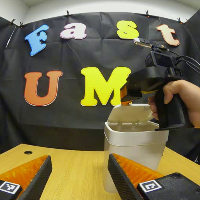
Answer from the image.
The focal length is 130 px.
the bin seen at (133,149) depth - 11.7 in
camera-to-pixel (147,135) distance - 11.7 in
the tabletop seen at (74,195) z-depth - 11.5 in
d(the tabletop seen at (74,195), the bin seen at (133,149)) - 10.7 in
closest between pixel (169,94) and pixel (66,150) - pixel (169,94)
pixel (33,26) vs pixel (42,139) nearer camera - pixel (42,139)
pixel (5,54) / pixel (169,94) distance - 44.4 in
